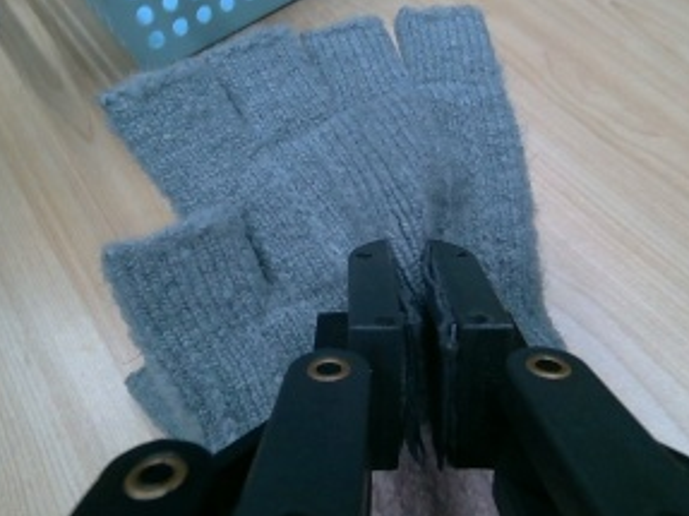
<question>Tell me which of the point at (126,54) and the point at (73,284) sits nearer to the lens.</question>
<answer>The point at (73,284)</answer>
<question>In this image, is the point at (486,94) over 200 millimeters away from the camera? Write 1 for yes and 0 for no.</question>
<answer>0</answer>
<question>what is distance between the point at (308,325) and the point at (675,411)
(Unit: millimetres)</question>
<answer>174 millimeters</answer>
